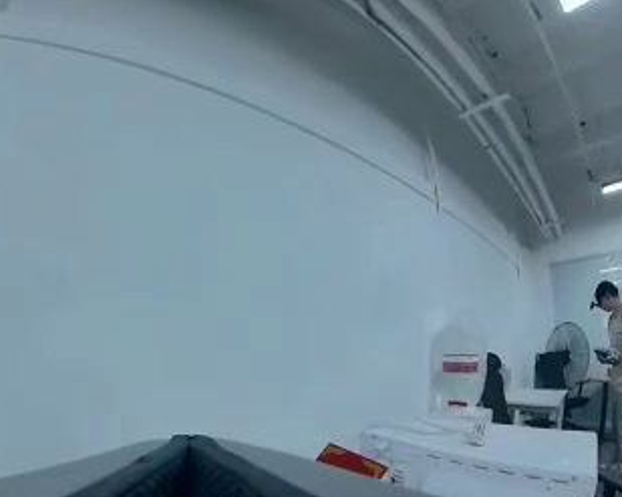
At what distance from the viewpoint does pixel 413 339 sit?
1701mm

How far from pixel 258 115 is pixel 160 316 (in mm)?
917

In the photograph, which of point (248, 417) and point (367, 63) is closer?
point (248, 417)

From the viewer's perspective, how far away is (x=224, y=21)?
1291 mm

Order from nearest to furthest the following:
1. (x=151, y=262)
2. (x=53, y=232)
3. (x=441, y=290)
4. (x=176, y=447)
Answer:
1. (x=176, y=447)
2. (x=53, y=232)
3. (x=151, y=262)
4. (x=441, y=290)

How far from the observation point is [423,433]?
608 millimetres

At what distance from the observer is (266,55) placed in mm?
1421

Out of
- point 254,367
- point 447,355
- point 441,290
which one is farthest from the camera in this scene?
point 441,290

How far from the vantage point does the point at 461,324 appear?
1760 millimetres

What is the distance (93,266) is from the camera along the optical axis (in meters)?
0.66

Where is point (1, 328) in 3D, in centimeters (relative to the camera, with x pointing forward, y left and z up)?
(44.8, 71.6, -18.2)

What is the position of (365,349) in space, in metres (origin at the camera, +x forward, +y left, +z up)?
(1.376, -0.256, -0.439)

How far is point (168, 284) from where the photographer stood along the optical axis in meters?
0.80

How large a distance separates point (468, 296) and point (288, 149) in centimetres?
187.6

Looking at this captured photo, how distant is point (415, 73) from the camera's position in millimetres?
2845

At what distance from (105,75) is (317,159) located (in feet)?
3.08

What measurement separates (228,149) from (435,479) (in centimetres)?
111.1

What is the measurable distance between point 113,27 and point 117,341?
115.9 cm

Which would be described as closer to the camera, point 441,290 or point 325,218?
point 325,218

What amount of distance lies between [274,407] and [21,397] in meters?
0.80

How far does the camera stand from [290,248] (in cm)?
117.6

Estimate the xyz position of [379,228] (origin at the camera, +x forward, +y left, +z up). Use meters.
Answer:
(1.653, -0.351, 0.103)

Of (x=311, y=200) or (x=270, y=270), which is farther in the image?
(x=311, y=200)
